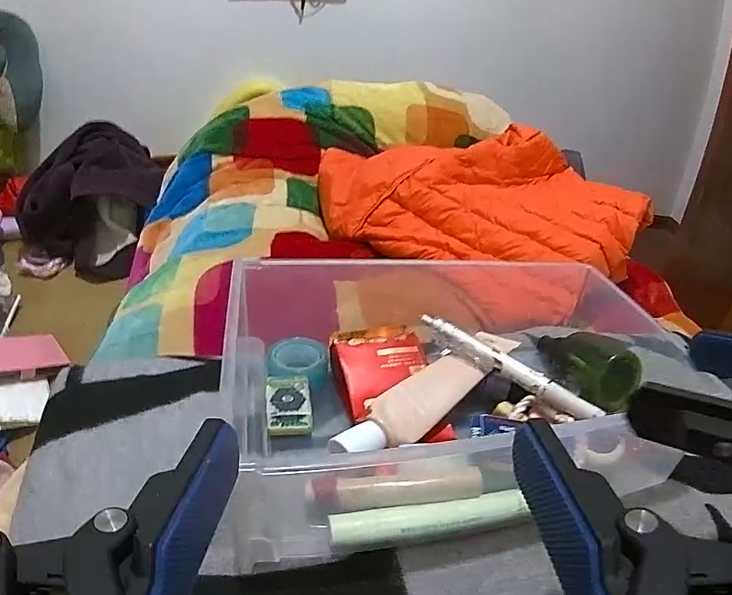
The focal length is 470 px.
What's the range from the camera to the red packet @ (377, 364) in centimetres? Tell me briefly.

Approximately 28 cm.

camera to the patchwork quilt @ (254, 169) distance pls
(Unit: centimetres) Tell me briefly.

It's 77 cm away.

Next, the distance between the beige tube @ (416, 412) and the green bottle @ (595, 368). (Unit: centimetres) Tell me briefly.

Roughly 12 cm.

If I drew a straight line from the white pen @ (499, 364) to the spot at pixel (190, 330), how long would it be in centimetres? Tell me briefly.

About 31 cm, straight-line.

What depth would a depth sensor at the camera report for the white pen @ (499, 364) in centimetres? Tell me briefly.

The camera is 27 cm from the white pen @ (499, 364).

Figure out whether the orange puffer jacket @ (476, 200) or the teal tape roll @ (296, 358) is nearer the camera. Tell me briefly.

The teal tape roll, I think.

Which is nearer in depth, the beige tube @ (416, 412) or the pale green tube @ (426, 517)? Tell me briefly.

That would be the pale green tube.

